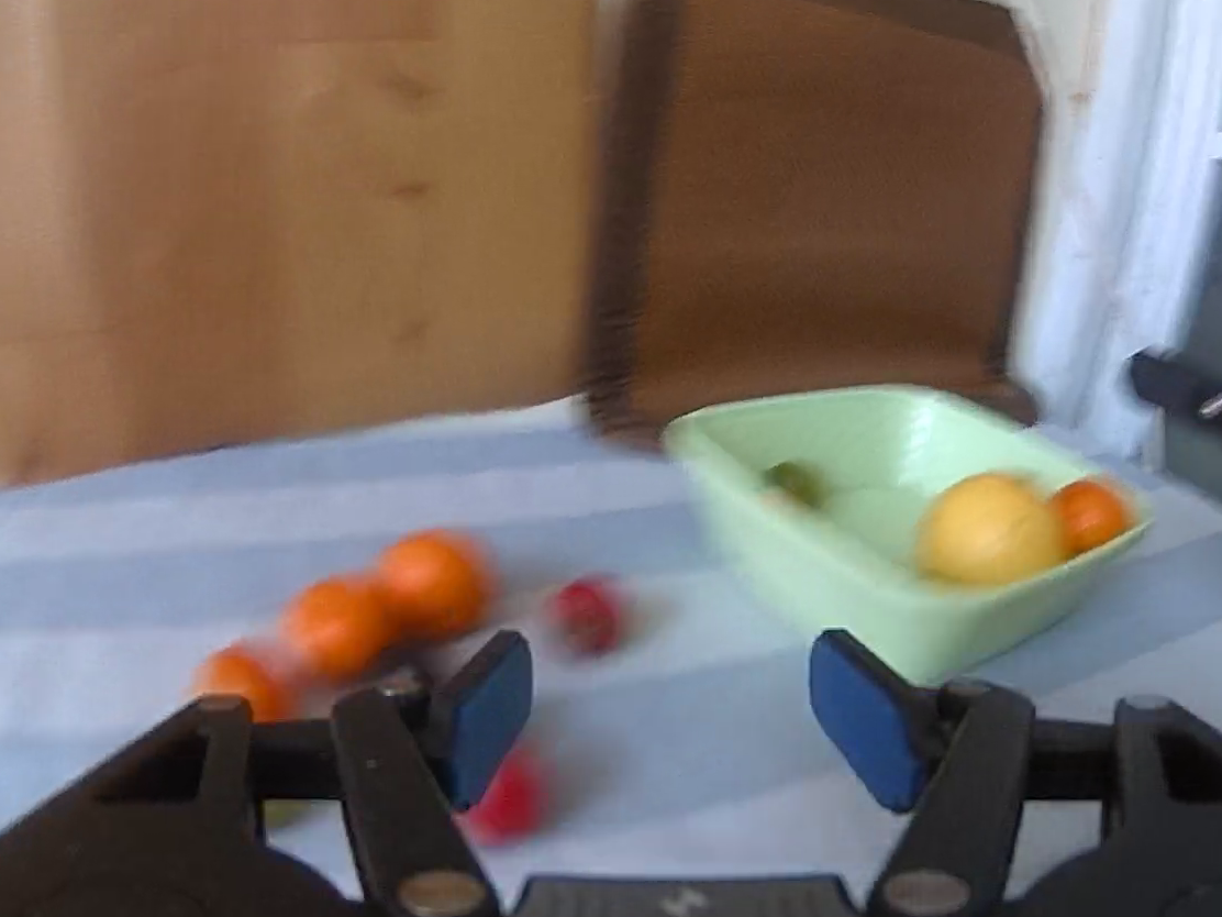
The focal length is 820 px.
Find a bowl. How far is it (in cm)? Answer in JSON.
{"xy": [982, 604], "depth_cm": 24.9}
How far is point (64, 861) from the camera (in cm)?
5.1
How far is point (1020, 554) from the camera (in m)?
0.298
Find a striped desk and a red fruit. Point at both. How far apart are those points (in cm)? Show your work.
Striped desk: pixel (4, 582), depth ≈ 26.4 cm
Red fruit: pixel (589, 612), depth ≈ 27.8 cm
Offset across the image ≈ 26.5 cm
Depth offset = 27.8 − 26.4 = 1.4 cm
Total distance = √(offset across the image² + depth offset²) = √(26.5² + 1.4²) = 26.5 cm
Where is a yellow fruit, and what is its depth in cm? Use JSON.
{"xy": [990, 543], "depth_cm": 30.3}
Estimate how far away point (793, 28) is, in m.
0.438
